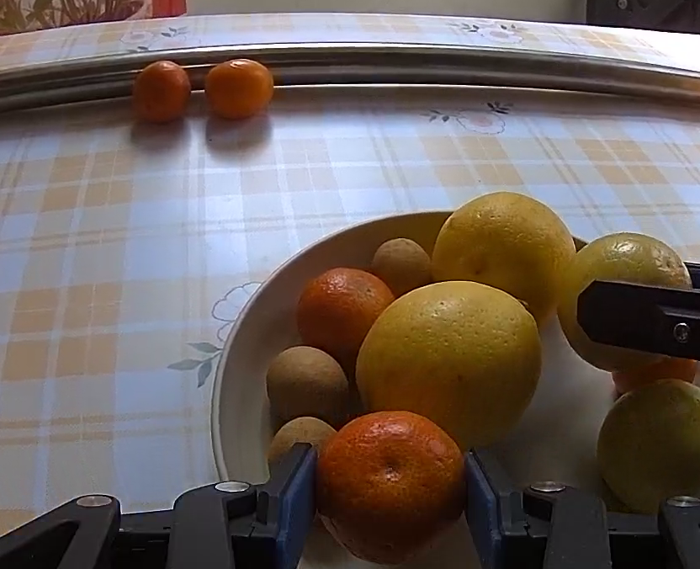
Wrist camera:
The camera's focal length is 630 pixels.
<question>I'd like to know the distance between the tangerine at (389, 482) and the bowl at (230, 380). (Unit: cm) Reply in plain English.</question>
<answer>They're about 9.1 cm apart.</answer>
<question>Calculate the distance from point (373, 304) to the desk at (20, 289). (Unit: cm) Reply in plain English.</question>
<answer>Somewhere around 16.0 cm.</answer>
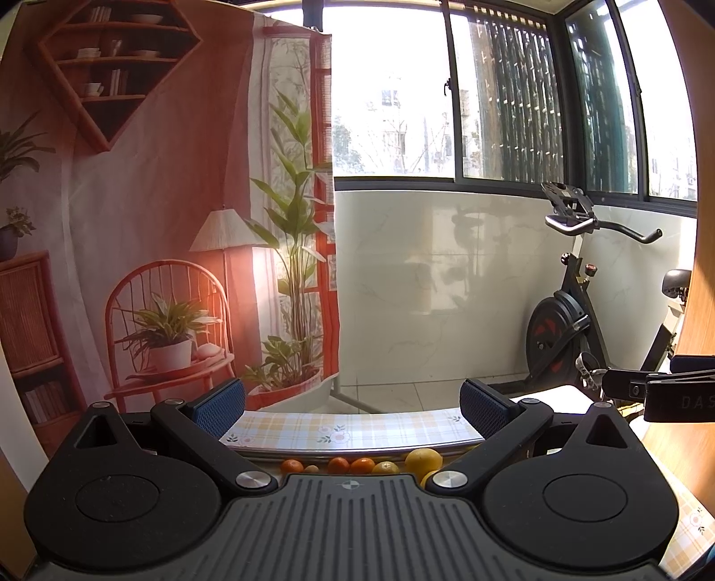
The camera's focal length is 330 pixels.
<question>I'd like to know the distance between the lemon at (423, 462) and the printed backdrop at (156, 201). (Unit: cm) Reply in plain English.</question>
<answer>They're about 91.4 cm apart.</answer>
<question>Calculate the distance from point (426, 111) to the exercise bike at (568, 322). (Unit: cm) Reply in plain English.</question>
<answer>Somewhere around 122.5 cm.</answer>
